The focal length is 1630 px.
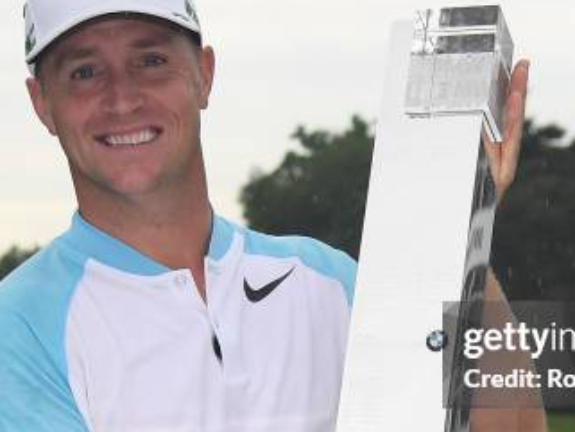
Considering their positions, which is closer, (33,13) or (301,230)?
(33,13)

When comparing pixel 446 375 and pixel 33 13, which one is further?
pixel 33 13

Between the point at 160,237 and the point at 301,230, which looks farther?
the point at 301,230

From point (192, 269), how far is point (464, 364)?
0.88m

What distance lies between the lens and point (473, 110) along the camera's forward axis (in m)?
2.76

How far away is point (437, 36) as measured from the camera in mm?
2796

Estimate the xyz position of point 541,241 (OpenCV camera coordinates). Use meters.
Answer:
(7.31, 0.72, 46.68)

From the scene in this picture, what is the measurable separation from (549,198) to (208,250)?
146 ft

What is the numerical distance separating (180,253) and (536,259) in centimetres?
4379

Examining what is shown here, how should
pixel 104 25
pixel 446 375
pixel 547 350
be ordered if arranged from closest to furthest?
pixel 446 375, pixel 104 25, pixel 547 350

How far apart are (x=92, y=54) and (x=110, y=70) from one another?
51 millimetres

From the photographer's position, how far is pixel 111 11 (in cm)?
320

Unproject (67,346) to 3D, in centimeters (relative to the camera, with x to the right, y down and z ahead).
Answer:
(-42, 25, 313)

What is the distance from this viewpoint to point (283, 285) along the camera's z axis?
3540 mm

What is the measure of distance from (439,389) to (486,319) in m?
0.48

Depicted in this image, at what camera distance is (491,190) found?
113 inches

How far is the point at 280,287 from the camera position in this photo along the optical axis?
352 cm

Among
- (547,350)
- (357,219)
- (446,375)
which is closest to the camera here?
(446,375)

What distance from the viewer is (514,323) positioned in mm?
3235

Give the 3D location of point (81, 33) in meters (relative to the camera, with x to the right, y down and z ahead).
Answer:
(-0.41, -0.36, 3.25)

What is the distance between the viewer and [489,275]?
3126 mm

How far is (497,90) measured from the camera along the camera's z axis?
2823 mm

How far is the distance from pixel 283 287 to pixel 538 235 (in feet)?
144
